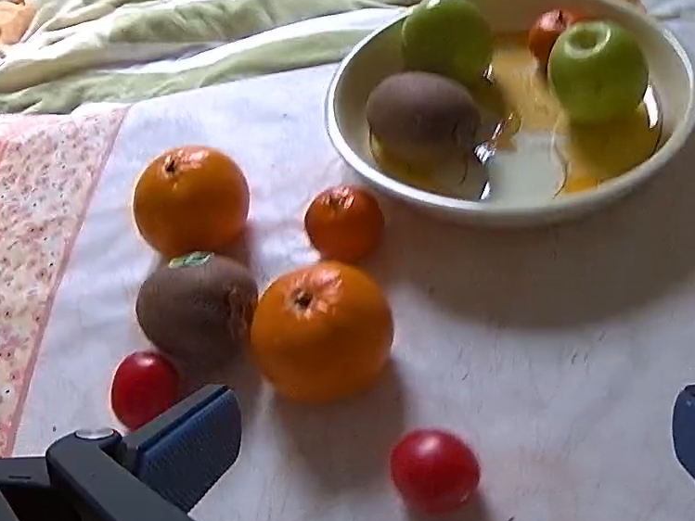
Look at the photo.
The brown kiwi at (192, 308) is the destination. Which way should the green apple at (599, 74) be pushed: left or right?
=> Left
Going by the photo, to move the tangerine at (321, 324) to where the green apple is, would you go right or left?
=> Right
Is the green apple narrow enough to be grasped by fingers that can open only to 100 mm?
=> Yep
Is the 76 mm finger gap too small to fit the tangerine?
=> Nope
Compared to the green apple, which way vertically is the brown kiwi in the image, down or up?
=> Down
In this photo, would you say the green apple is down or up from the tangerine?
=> Up
